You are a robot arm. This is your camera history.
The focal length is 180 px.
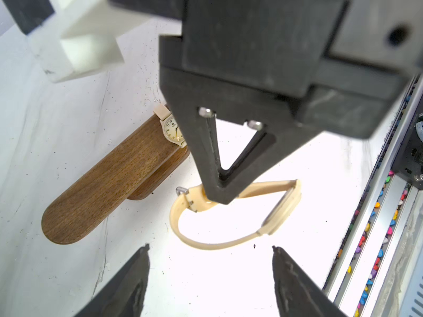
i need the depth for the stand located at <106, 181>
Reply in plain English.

The range from the camera to the stand located at <106, 181> is 0.202m.

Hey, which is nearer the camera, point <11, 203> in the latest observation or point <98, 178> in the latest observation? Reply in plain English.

Out of point <11, 203> in the latest observation and point <98, 178> in the latest observation, closest to the camera is point <98, 178> in the latest observation.

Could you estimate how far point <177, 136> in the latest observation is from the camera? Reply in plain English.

Point <177, 136> in the latest observation has a depth from the camera of 0.213m.

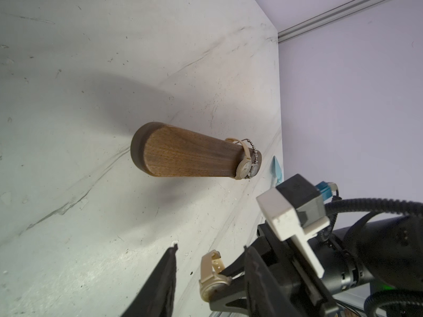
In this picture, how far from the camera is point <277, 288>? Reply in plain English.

From where the picture was taken, point <277, 288> is about 0.068m away.

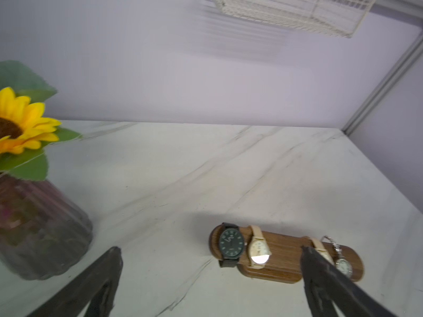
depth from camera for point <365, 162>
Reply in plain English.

Point <365, 162> sits 0.638m from the camera.

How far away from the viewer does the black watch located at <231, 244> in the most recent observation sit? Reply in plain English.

As far as I can tell, the black watch located at <231, 244> in the most recent observation is 0.267m from the camera.

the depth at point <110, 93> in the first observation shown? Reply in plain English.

The z-distance from the camera to point <110, 93> in the first observation shown is 0.325m.

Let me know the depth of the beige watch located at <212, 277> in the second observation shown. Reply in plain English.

From the lens, the beige watch located at <212, 277> in the second observation shown is about 0.181m away.

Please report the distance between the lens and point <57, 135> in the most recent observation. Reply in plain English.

Point <57, 135> in the most recent observation sits 0.174m from the camera.

